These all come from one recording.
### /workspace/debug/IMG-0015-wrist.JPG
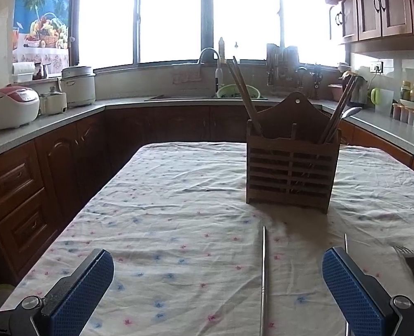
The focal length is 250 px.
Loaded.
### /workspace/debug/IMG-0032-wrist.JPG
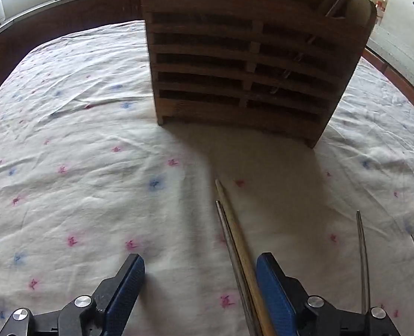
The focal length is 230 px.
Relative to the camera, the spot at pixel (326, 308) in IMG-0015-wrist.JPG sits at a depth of 20 cm.
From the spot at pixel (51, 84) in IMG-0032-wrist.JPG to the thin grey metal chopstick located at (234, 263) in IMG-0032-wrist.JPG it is 30 cm.
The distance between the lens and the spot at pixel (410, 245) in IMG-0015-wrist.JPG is 27 cm.
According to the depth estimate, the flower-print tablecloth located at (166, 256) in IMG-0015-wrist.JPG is 30 cm from the camera.
